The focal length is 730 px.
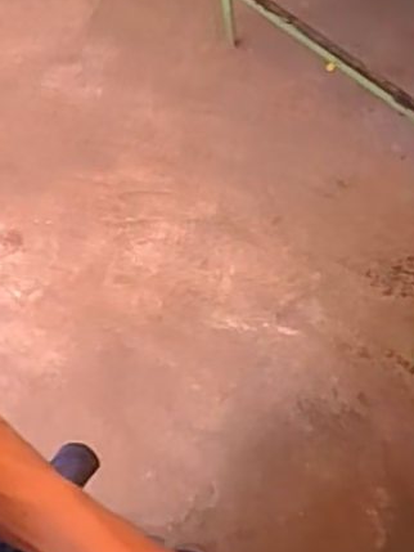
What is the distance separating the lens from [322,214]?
1.647 meters

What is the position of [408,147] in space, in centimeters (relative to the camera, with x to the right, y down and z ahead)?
(47.2, -30.2, 168.4)

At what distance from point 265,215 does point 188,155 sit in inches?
9.46

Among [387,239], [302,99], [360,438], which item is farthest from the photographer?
[302,99]

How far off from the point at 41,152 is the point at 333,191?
0.714m

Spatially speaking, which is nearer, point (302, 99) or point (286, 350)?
point (286, 350)

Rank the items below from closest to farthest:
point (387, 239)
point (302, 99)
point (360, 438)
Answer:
point (360, 438)
point (387, 239)
point (302, 99)

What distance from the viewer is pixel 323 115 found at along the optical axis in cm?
178.1

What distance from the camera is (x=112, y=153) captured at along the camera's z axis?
1751 millimetres

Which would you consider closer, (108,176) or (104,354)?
(104,354)

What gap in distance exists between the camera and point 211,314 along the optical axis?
5.066ft

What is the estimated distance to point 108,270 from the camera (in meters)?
1.597

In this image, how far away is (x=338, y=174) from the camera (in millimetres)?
1698

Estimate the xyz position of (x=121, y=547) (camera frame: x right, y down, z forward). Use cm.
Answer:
(-4.4, 13.9, 39.7)

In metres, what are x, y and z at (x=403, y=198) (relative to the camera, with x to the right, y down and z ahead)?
(0.445, -0.176, 1.639)

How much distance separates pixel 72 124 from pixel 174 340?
0.634m

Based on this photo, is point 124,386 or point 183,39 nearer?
point 124,386

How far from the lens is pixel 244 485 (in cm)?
142.6

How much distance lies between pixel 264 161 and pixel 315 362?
0.503 metres

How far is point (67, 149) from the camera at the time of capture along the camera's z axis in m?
1.773

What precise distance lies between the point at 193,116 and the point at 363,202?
46.0 centimetres

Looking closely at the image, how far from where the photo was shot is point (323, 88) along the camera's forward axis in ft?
5.926

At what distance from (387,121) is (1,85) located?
0.991 metres
